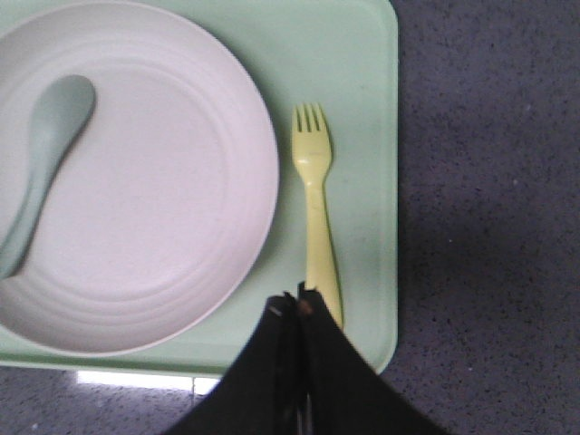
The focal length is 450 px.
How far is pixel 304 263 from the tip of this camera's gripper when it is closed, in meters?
0.18

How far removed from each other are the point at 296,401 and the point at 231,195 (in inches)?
8.48

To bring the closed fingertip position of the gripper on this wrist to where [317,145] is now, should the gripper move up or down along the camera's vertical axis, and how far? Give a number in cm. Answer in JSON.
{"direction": "up", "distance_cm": 7.3}

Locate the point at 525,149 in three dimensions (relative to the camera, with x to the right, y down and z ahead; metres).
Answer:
(0.159, -0.039, 0.300)

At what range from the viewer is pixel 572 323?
28.3 cm

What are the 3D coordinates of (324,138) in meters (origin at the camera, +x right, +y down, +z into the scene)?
(0.025, -0.046, 0.299)

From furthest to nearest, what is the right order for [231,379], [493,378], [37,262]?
[37,262] > [493,378] > [231,379]

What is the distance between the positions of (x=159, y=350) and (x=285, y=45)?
0.731 ft

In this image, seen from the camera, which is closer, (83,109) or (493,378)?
(493,378)

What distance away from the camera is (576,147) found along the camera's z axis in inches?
11.76

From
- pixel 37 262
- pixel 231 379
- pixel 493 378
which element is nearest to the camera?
pixel 231 379

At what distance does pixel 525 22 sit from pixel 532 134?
0.08m

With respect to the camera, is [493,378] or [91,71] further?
[91,71]

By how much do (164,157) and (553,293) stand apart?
0.884ft

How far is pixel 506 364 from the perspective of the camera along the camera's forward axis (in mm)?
281

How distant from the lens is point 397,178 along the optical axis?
295 millimetres

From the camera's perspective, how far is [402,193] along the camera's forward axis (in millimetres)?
300

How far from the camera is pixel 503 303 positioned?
28.6 cm

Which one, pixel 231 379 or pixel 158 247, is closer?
pixel 231 379

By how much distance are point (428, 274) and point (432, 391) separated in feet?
0.24

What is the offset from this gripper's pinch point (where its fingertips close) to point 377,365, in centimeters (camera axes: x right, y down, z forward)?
(5.3, 6.6, 16.1)

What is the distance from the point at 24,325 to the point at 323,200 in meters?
0.20

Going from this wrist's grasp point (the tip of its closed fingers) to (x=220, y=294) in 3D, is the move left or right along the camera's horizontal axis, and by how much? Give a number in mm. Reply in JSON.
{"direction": "left", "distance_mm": 43}

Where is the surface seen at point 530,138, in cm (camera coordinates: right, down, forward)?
(16.3, -4.6, 30.1)

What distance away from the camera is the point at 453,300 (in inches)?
11.36

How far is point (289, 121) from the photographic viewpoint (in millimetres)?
309

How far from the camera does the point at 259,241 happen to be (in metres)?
0.27
